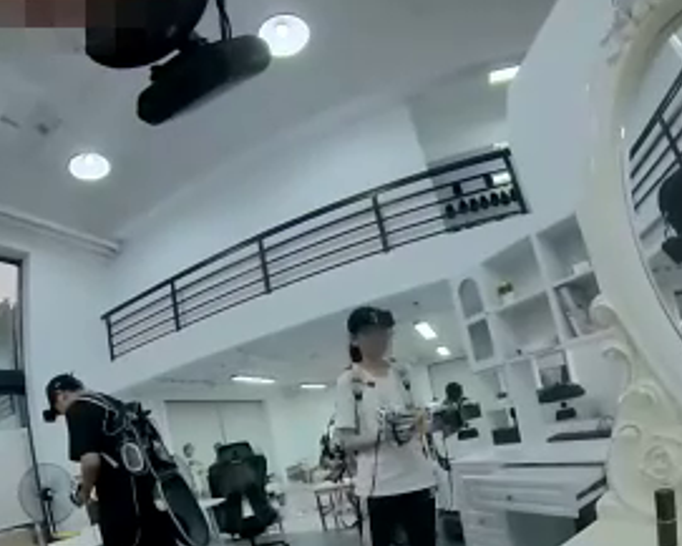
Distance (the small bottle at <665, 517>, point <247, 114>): 5.51 metres
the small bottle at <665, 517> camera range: 0.28 metres
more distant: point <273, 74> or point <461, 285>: Point <273, 74>
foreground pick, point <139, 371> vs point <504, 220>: Point <504, 220>
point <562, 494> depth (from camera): 1.10 metres
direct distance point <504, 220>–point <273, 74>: 3.13 metres
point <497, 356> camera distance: 2.17 metres
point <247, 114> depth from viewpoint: 5.05 metres
